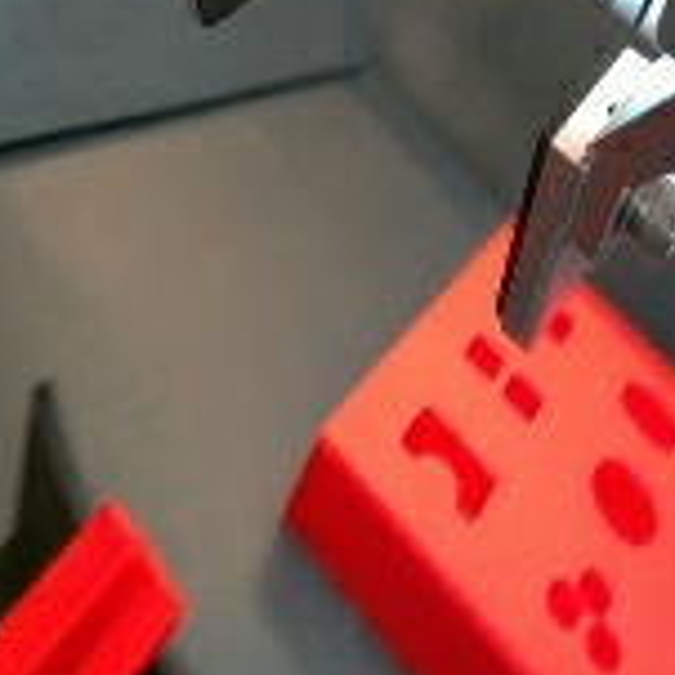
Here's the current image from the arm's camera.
> Is pixel 561,574 more in the foreground than pixel 51,556? (Y/N)
N
> Need the farther of pixel 78,324 and pixel 435,605 from the camera.
pixel 78,324
> Where along the depth axis is pixel 252,140, counting from the camera?
48.4 centimetres
> Is pixel 498,619 less than 20 centimetres out from the lens? (Y/N)
N
> What's the camera's distance to pixel 368,158?
53.2 centimetres
> Not the pixel distance, the real one: how far is pixel 78,324 from pixel 498,619?
21.8 centimetres
